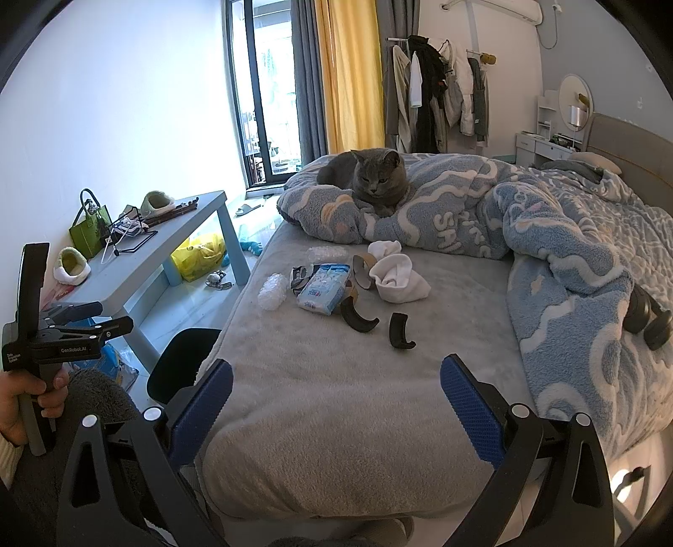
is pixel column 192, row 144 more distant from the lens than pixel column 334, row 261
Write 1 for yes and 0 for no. 1
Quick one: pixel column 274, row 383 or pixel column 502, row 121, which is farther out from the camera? pixel column 502, row 121
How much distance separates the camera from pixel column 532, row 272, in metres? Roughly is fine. 0.3 m
